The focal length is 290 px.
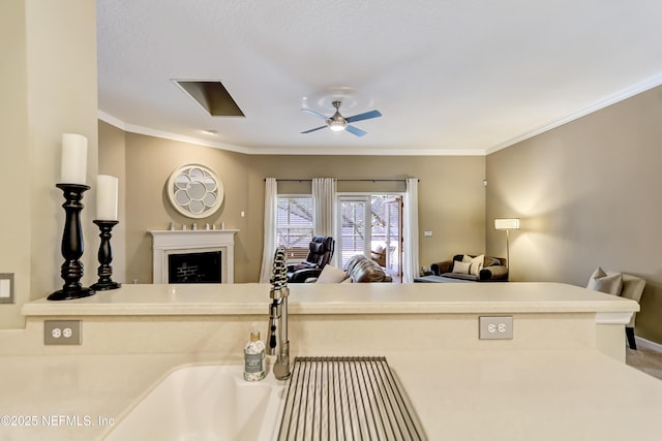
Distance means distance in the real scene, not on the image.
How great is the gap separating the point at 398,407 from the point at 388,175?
18.2 feet

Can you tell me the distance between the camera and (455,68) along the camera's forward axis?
109 inches

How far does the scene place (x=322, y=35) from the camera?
7.48 ft

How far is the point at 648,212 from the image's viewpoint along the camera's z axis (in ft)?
9.96

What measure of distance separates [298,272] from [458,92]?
10.8ft

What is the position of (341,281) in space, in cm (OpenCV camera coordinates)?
(12, 66, 320)

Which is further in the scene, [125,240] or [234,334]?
[125,240]

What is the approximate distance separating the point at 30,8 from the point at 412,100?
3258mm

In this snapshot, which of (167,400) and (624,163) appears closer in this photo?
(167,400)

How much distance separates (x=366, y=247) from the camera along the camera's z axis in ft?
20.1

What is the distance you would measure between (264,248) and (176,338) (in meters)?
4.83

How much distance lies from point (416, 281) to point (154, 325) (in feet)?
15.6

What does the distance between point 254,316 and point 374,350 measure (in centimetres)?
45

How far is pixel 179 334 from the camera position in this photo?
1061 millimetres

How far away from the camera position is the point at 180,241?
4.88 metres

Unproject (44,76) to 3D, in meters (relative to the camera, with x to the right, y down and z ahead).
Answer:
(-1.14, -0.57, 1.17)

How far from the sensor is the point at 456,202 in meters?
6.05

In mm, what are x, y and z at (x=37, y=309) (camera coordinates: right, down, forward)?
(-1025, 311, 1030)

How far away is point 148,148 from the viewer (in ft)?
15.4

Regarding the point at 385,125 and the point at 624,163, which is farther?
the point at 385,125

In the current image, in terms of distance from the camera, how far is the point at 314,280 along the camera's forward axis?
430 cm

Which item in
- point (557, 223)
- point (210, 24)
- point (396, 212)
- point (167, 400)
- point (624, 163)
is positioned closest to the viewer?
point (167, 400)

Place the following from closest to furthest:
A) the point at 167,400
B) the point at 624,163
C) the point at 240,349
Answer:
the point at 167,400
the point at 240,349
the point at 624,163
